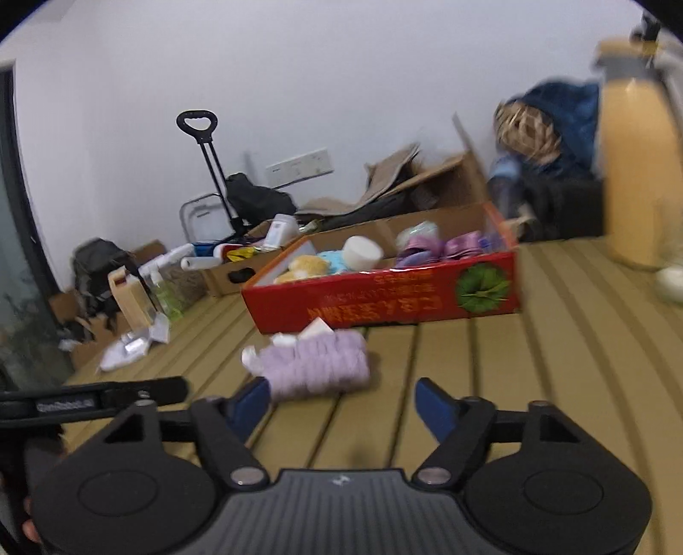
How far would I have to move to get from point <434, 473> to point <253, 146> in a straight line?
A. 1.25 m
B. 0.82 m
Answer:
A
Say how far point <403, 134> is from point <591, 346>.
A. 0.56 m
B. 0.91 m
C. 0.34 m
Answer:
B
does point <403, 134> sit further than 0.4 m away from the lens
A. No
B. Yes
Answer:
B
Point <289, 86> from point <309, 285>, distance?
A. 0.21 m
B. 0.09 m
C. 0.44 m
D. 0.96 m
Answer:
D
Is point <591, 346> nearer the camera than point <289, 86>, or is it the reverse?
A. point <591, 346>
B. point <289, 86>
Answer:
A
